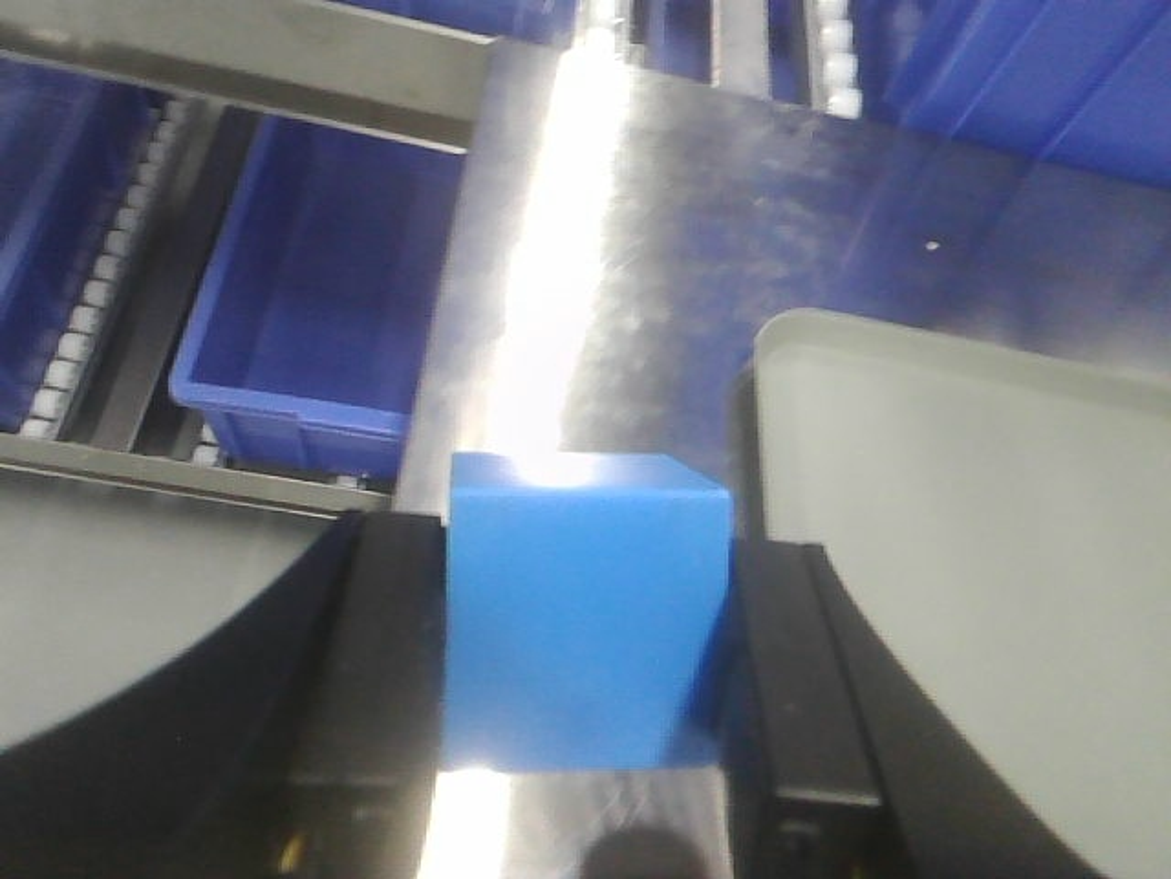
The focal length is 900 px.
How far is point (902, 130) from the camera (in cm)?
52.8
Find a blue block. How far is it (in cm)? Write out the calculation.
Position in the image: (588, 559)
Endpoints: (448, 609), (717, 616)
Apparent size = √((717 − 448)² + (616 − 609)²) = 269 px
Physical size ≈ 3.2 cm
Depth = focal length × physical size ÷ apparent size = 900 × 3.2 ÷ 269 = 10.7 cm
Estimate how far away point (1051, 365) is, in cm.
40.7
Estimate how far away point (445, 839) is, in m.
0.27
